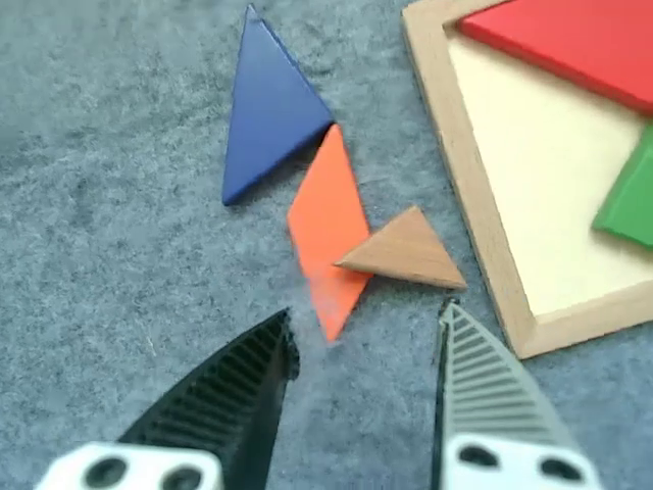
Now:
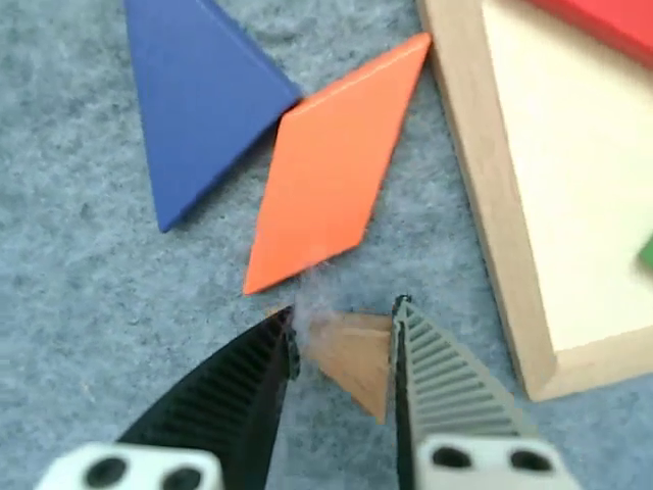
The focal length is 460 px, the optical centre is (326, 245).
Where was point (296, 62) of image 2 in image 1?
[328, 86]
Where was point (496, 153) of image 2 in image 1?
[464, 138]
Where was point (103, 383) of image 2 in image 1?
[165, 340]
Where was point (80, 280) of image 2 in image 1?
[162, 245]
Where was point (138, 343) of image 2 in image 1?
[196, 304]
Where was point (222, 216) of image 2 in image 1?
[270, 196]
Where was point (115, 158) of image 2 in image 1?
[202, 153]
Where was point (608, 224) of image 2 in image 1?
[562, 200]
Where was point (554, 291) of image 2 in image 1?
[528, 258]
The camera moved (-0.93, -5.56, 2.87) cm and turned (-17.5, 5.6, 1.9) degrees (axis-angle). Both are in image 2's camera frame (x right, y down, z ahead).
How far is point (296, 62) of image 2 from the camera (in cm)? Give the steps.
Match in image 1: (328, 86)
Lens distortion: small
Corrected for the turn = (328, 86) rotated by (17.5, -5.6, -1.9) degrees = (270, -97)
Disparity in y = -97 - 62 = -159 px
Pixels from centre = -97 - 245 = -342 px
Depth = (focal length × move down - pixels from centre × move ahead) / disparity = (460 × (-5.56) - (-342) × 2.87) / (-159) = (-2557.6 - (-981.54)) / (-159) = -1576.06 / (-159) = 9.9 cm
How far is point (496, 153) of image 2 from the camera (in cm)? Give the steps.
Match in image 1: (464, 138)
Lens distortion: small
Corrected for the turn = (464, 138) rotated by (17.5, -5.6, -1.9) degrees = (424, -26)
Disparity in y = -26 - 153 = -179 px
Pixels from centre = -26 - 245 = -271 px
Depth = (focal length × move down - pixels from centre × move ahead) / disparity = (460 × (-5.56) - (-271) × 2.87) / (-179) = (-2557.6 - (-777.77)) / (-179) = -1779.83 / (-179) = 9.9 cm
